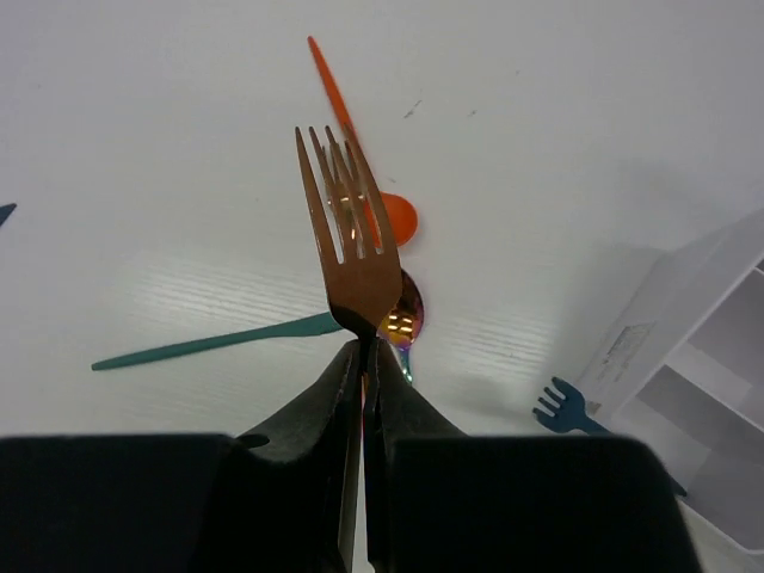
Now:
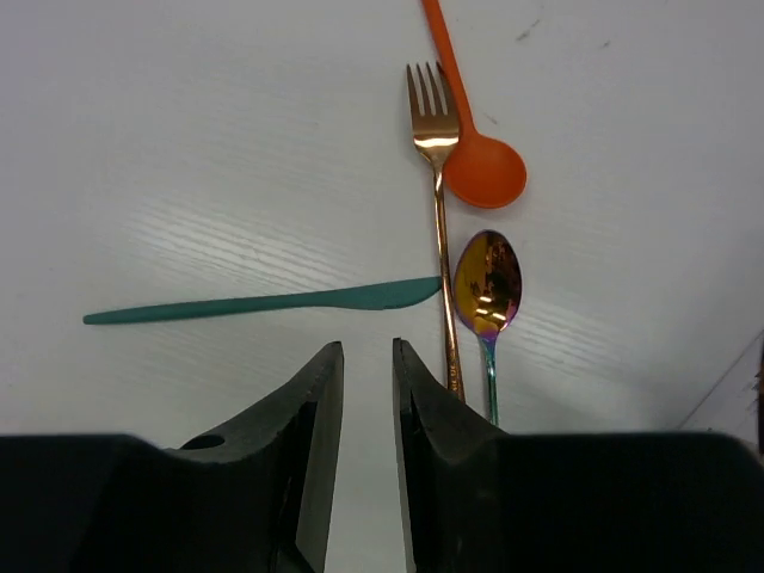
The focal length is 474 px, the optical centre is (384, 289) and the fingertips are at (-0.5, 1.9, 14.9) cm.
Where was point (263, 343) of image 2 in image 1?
[230, 371]
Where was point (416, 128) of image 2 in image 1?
[327, 193]
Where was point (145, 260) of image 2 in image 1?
[135, 316]
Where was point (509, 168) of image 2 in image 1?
[403, 216]
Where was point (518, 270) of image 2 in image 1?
[418, 293]
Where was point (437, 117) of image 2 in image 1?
[345, 182]
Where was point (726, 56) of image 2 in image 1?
[571, 111]
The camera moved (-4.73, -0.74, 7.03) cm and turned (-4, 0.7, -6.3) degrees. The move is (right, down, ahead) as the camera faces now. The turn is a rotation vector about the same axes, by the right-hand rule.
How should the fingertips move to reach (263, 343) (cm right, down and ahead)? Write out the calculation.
In image 1: (230, 371)
Lens distortion: small
Corrected for the turn = (230, 371) rotated by (4, -0.7, 6.3) degrees = (219, 320)
Parallax in x = 219 - 263 = -44 px
Pixels from centre = 219 - 384 = -165 px
Depth = (focal length * move right - pixels from centre * move ahead) / parallax = (474 * (-4.73) - (-165) * 7.03) / (-44) = (-2242.02 - (-1159.95)) / (-44) = -1082.07 / (-44) = 24.6 cm
Right of the camera = (x - centre x) * depth / focal length = (263 - 384) * 24.6 / 474 = -6.3 cm
Down from the camera = (y - centre y) * depth / focal length = (343 - 289) * 24.6 / 474 = 2.8 cm
Offset = (right, down, depth) - fingertips = (-6.3, 2.8, 24.6) - (-0.5, 1.9, 14.9) = (-5.8, 0.9, 9.7) cm
Between the fingers? no
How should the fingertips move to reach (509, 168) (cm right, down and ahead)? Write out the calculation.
In image 1: (403, 216)
Lens distortion: small
Corrected for the turn = (403, 216) rotated by (4, -0.7, 6.3) degrees = (407, 184)
Parallax in x = 407 - 509 = -102 px
Pixels from centre = 407 - 384 = 23 px
Depth = (focal length * move right - pixels from centre * move ahead) / parallax = (474 * (-4.73) - 23 * 7.03) / (-102) = (-2242.02 - 161.69) / (-102) = -2403.71 / (-102) = 23.6 cm
Right of the camera = (x - centre x) * depth / focal length = (509 - 384) * 23.6 / 474 = 6.2 cm
Down from the camera = (y - centre y) * depth / focal length = (168 - 289) * 23.6 / 474 = -6.0 cm
Offset = (right, down, depth) - fingertips = (6.2, -6.0, 23.6) - (-0.5, 1.9, 14.9) = (6.7, -7.9, 8.7) cm
Between the fingers? no
